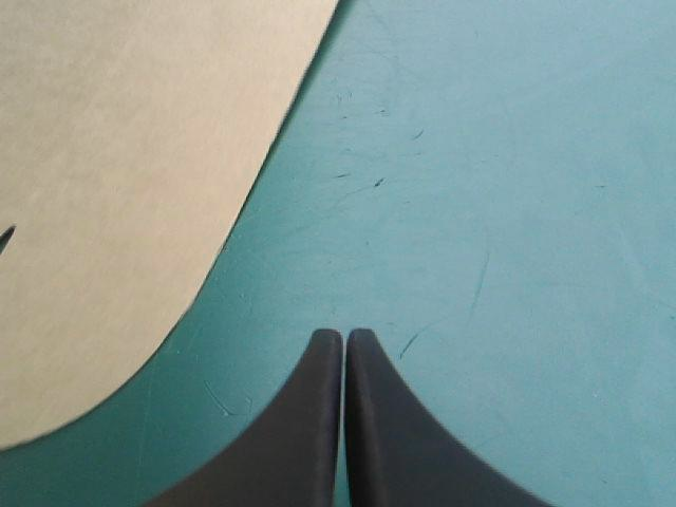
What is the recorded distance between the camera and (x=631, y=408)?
202mm

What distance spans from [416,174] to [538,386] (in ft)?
0.34

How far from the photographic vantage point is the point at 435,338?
0.711ft

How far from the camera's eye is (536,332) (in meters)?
0.21

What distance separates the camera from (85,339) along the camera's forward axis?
226 mm

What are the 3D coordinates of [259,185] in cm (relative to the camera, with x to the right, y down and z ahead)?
(-3.7, -2.1, 25.0)

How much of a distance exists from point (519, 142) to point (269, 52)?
0.14 m

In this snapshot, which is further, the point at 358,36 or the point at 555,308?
the point at 358,36

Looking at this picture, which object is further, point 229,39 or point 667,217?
point 229,39

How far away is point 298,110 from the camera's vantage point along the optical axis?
0.868ft

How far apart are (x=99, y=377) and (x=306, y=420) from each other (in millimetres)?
171

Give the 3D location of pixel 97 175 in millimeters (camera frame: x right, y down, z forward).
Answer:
(-115, -26, 254)

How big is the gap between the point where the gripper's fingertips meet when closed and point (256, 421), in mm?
44

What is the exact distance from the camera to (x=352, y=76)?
0.887ft

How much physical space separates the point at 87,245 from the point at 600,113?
249 millimetres

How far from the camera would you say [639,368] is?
0.21 m

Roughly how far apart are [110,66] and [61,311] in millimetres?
129

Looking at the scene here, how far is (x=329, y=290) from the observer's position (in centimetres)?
22.8

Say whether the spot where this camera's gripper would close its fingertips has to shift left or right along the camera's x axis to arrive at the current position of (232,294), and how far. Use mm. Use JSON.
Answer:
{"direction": "left", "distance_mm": 47}

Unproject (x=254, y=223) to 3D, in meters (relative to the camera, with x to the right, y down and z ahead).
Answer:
(-0.039, -0.003, 0.242)

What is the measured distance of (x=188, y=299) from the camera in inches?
9.07

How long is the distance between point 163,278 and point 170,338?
0.03 meters

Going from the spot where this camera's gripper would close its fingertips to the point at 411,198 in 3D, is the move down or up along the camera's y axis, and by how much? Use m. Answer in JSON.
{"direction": "up", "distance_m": 0.047}

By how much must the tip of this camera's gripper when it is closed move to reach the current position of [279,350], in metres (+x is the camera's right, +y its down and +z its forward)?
(-0.026, 0.019, 0.097)
